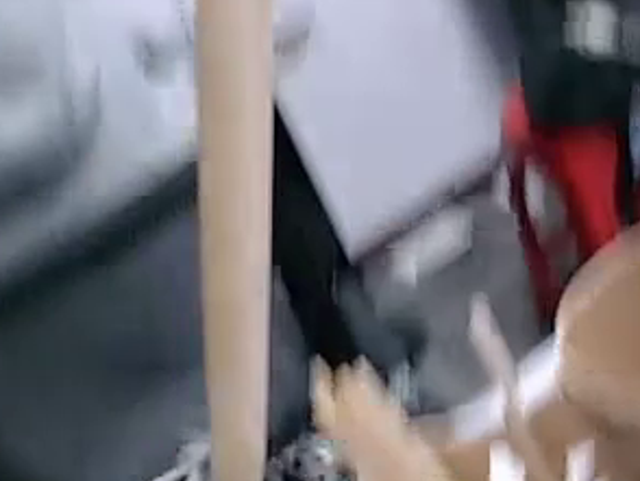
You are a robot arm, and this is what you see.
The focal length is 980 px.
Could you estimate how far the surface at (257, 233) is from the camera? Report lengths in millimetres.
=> approx. 113 millimetres
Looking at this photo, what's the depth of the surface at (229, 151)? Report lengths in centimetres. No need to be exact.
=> approx. 11 centimetres
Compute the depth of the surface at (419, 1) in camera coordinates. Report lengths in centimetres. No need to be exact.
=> approx. 219 centimetres
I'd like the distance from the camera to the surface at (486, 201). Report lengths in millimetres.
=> approx. 2298 millimetres
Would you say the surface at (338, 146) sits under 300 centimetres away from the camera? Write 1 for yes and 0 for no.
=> 1
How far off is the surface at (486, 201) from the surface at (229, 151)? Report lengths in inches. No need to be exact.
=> approx. 88 inches
